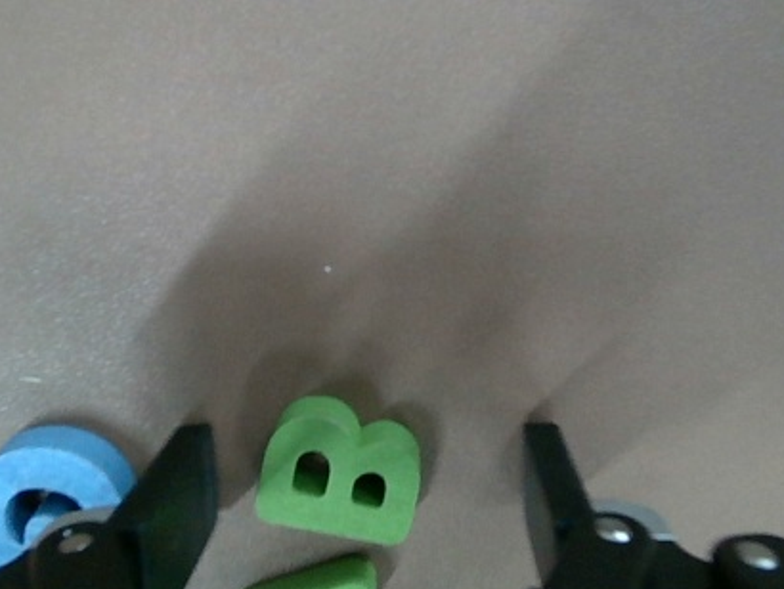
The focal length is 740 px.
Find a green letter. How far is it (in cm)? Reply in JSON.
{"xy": [339, 477], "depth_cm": 14.7}
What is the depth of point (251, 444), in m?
0.153
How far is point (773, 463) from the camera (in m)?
0.155
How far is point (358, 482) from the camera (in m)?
0.151
